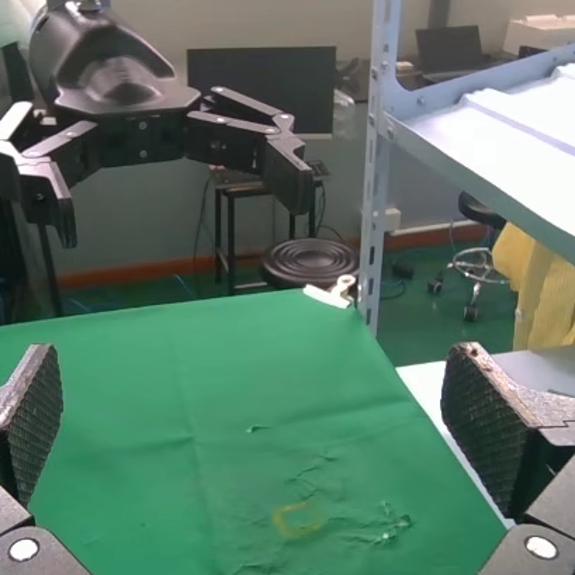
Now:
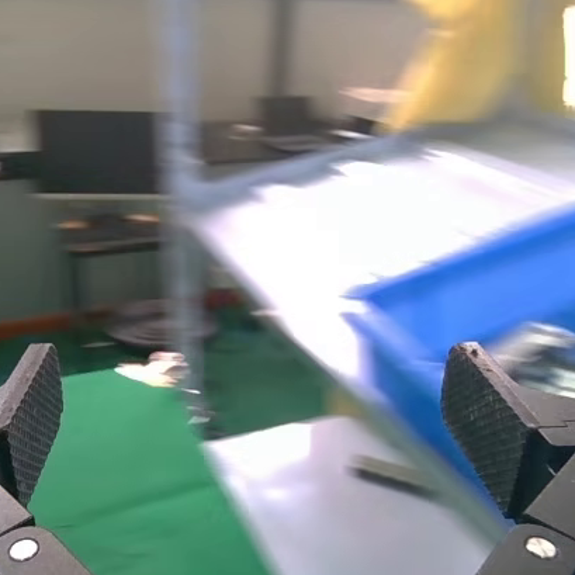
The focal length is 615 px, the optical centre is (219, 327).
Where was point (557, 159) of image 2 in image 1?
out of view
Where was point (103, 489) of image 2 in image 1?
[294, 398]
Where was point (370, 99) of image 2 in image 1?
[545, 27]
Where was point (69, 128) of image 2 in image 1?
[223, 67]
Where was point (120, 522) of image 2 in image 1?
[314, 427]
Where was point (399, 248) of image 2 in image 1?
out of view
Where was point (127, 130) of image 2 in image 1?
[281, 66]
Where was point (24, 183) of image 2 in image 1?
hidden
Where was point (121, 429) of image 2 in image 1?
[306, 344]
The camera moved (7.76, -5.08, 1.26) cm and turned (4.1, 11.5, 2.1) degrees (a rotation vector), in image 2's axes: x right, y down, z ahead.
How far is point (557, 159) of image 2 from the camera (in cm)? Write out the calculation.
In image 1: out of view, so can't triangulate
Estimated depth: about 65.7 cm
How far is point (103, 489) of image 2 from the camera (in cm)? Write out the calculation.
In image 1: (294, 398)
Lens distortion: small
Corrected for the turn = (294, 398) rotated by (-4.1, -11.5, -2.1) degrees = (174, 442)
Parallax in x = 174 - 103 = 71 px
Pixels from centre = 174 - 219 = -45 px
Depth = (focal length * move right - pixels from centre * move ahead) / parallax = (615 * 7.76 - (-45) * 1.26) / 71 = (4772.4 - (-56.7)) / 71 = 4829.1 / 71 = 68.0 cm
